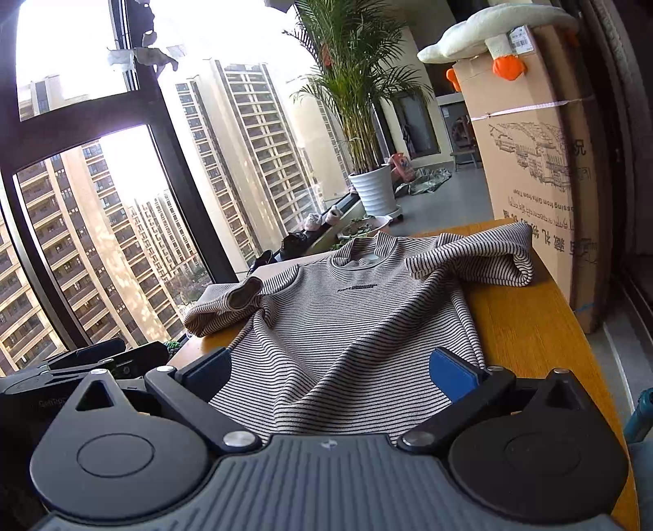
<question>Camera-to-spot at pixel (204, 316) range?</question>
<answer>44.1 cm.</answer>
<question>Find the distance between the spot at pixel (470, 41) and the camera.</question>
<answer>49.7 cm.</answer>
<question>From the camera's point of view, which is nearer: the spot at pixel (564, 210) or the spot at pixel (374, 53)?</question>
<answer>The spot at pixel (564, 210).</answer>
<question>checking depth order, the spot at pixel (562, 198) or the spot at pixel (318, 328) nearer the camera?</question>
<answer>The spot at pixel (318, 328).</answer>
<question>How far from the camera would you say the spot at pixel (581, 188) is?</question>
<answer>50.2 cm.</answer>
